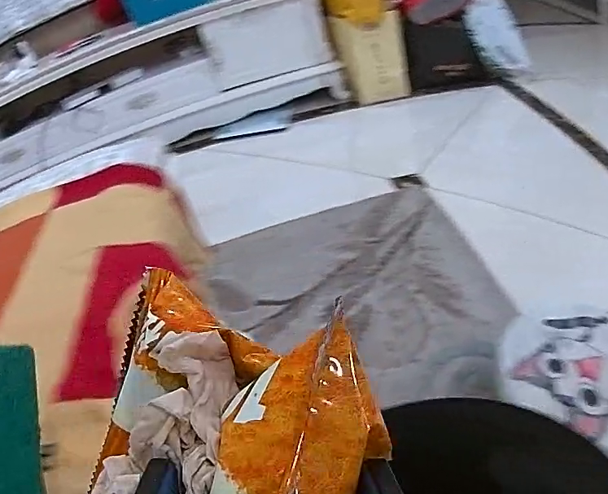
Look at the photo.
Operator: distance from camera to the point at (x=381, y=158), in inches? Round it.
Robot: 56 in
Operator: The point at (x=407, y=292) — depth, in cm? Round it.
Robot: 97 cm
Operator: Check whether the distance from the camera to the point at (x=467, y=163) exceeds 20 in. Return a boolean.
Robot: true
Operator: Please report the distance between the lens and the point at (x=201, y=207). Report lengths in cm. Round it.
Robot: 141 cm
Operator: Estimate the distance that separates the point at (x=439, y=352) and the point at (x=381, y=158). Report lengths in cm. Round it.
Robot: 73 cm
